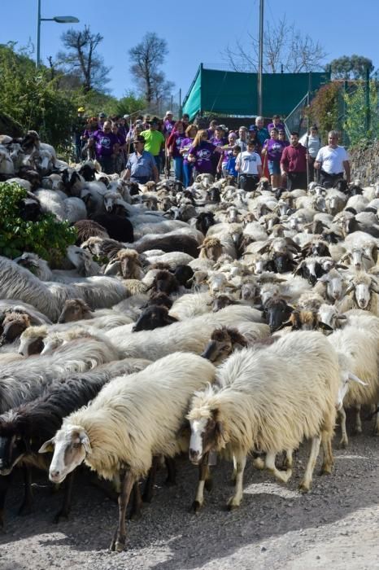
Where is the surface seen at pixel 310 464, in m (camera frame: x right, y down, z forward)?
(0.92, 1.37, 6.07)

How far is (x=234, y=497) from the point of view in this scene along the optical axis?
574cm

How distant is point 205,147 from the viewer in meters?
18.8

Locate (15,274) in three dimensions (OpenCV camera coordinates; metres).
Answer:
(-2.15, -0.14, 9.81)

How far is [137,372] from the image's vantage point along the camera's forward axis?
632cm

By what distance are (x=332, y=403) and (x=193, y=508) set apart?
4.74 feet

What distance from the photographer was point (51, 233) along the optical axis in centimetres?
1115

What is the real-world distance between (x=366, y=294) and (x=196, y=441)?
3.84 metres

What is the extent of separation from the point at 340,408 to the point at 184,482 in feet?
4.70

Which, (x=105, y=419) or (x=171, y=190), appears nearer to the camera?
(x=105, y=419)

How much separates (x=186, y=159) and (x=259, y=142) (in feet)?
6.43

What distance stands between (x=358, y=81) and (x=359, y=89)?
1464 mm

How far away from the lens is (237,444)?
226 inches

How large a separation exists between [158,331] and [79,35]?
173 ft

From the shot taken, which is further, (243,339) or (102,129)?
(102,129)

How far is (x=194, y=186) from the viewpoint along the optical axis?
1928 centimetres

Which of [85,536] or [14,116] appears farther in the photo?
[14,116]

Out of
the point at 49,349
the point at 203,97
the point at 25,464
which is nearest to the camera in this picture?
the point at 25,464

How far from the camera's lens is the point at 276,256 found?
37.4ft

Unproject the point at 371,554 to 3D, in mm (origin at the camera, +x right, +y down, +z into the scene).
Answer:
(1065, 1580, 4668)

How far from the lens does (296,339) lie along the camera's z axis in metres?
6.51

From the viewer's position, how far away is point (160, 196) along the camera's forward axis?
17.9 metres

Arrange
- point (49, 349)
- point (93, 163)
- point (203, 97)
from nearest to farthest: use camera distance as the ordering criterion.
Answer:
point (49, 349)
point (93, 163)
point (203, 97)
